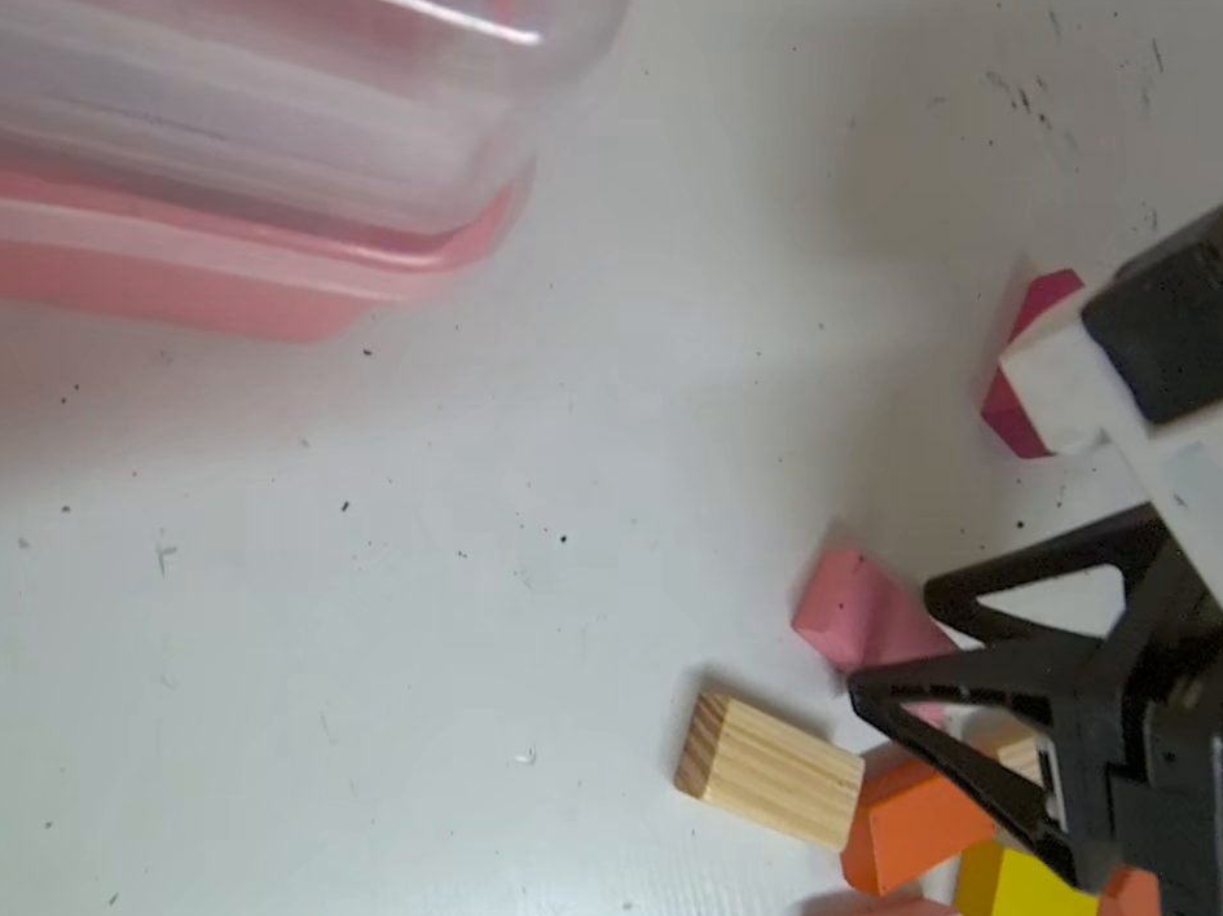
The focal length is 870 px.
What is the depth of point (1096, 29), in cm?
35.1
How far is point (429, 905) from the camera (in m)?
0.225
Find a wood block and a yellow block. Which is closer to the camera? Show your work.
Wood block: pixel (757, 766), depth: about 25.5 cm
Yellow block: pixel (1016, 901), depth: about 30.4 cm
Depths: 25.5 < 30.4
Closer: wood block
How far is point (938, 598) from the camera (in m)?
0.285
